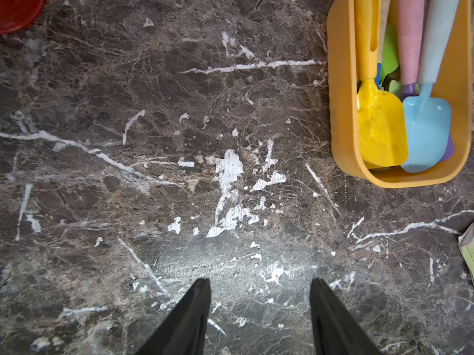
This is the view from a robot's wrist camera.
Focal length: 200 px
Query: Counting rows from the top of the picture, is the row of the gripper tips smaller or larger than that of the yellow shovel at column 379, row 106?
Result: Larger.
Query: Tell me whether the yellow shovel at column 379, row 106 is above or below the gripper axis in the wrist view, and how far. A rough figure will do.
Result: Up: 5 cm.
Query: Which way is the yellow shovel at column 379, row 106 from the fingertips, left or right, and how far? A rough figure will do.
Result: Right: 15 cm.
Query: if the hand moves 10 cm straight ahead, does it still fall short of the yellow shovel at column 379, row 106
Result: Yes.
